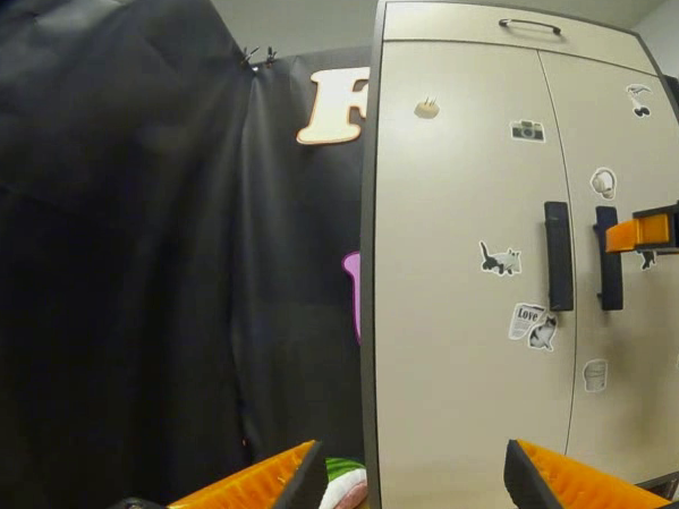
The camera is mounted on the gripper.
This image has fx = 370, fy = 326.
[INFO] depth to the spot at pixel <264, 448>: 849 millimetres
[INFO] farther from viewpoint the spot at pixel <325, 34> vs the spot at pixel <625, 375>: The spot at pixel <325, 34>
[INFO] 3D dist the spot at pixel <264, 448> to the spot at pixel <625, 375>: 887 millimetres
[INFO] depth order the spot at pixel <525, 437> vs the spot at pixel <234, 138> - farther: The spot at pixel <234, 138>
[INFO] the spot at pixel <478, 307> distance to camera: 388 millimetres
